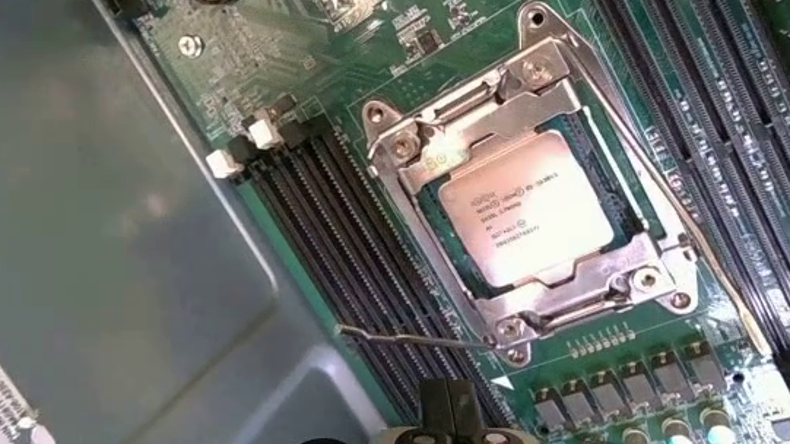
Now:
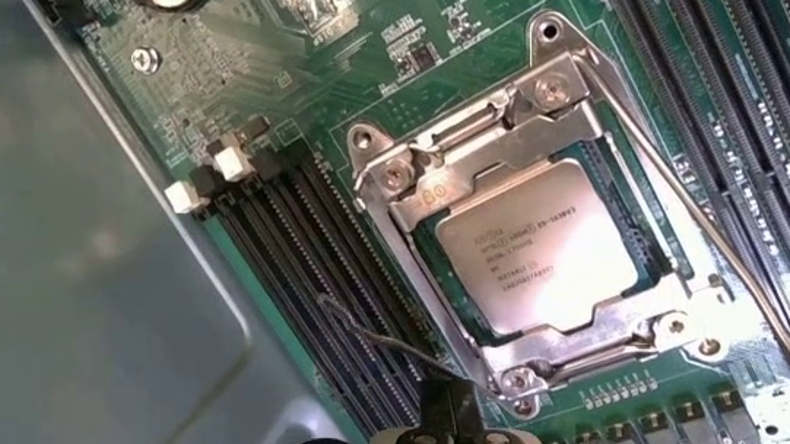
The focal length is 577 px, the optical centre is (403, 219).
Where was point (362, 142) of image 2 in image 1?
[375, 116]
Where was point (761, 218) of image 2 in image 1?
[723, 183]
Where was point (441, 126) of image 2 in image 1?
[443, 102]
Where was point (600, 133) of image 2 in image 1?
[579, 107]
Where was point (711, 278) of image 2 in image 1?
[681, 237]
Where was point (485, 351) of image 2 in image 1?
[481, 303]
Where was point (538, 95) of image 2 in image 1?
[525, 74]
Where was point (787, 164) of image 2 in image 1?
[745, 135]
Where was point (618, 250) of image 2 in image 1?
[596, 212]
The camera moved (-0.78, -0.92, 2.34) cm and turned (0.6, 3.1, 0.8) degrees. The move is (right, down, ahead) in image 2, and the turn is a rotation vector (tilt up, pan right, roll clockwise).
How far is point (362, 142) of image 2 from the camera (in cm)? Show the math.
Same point in image 1: (375, 116)
Lens distortion: small
Corrected for the turn = (375, 116) rotated by (-0.6, -3.1, -0.8) degrees = (342, 122)
Shift in x = 342 - 362 = -20 px
Pixels from centre = 342 - 403 = -61 px
Depth = (focal length * move right - pixels from centre * move ahead) / shift = (577 * (-0.78) - (-61) * 2.34) / (-20) = (-450.06 - (-142.74)) / (-20) = -307.32 / (-20) = 15.4 cm
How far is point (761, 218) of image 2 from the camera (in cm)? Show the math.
Same point in image 1: (723, 183)
Lens distortion: small
Corrected for the turn = (723, 183) rotated by (-0.6, -3.1, -0.8) degrees = (683, 186)
Shift in x = 683 - 761 = -78 px
Pixels from centre = 683 - 403 = 280 px
Depth = (focal length * move right - pixels from centre * move ahead) / shift = (577 * (-0.78) - 280 * 2.34) / (-78) = (-450.06 - 655.2) / (-78) = -1105.26 / (-78) = 14.2 cm
